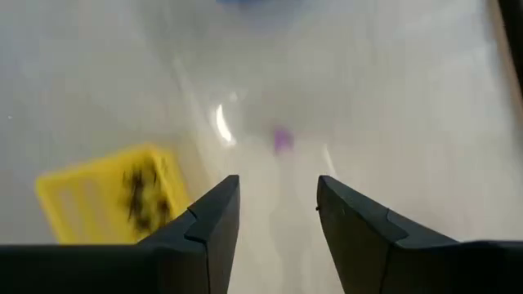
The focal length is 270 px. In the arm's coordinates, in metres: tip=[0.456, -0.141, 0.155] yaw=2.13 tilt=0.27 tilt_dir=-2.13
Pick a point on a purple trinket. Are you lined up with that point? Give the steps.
Purple trinket: at (281, 140)
Where the gripper would land: (289, 146)
Offset right in the picture ≈ -0.008 m
Offset up in the picture ≈ 0.006 m
Picture right, in the arm's axes = (cos(yaw), sin(yaw)) = (cos(2.13), sin(2.13)) = (-0.531, 0.848)
Picture up, in the arm's axes = (-sin(yaw), cos(yaw)) = (-0.848, -0.531)
Move = offset right × picture right + offset up × picture up = -0.008 × (-0.531, 0.848) + 0.006 × (-0.848, -0.531) = (-0.001, -0.010) m
Target = tip + move = (0.456, -0.141) + (-0.001, -0.010) = (0.455, -0.151) m
Length of the move = √((-0.001)² + (-0.010)²) = 0.010 m
Lined up (within 0.02 m)? 0.010 < 0.02, so yes
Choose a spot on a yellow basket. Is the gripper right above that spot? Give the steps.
Yellow basket: at (114, 192)
Where the gripper would land: (289, 146)
Offset right in the picture ≈ -0.179 m
Offset up in the picture ≈ -0.050 m
Picture right, in the arm's axes = (cos(yaw), sin(yaw)) = (cos(2.13), sin(2.13)) = (-0.531, 0.848)
Picture up, in the arm's axes = (-sin(yaw), cos(yaw)) = (-0.848, -0.531)
Move = offset right × picture right + offset up × picture up = -0.179 × (-0.531, 0.848) + (-0.050) × (-0.848, -0.531) = (0.137, -0.125) m
Target = tip + move = (0.456, -0.141) + (0.137, -0.125) = (0.593, -0.266) m
Length of the move = √(0.137² + (-0.125)²) = 0.185 m
Lined up (within 0.02 m)? 0.185 ≥ 0.02, so no
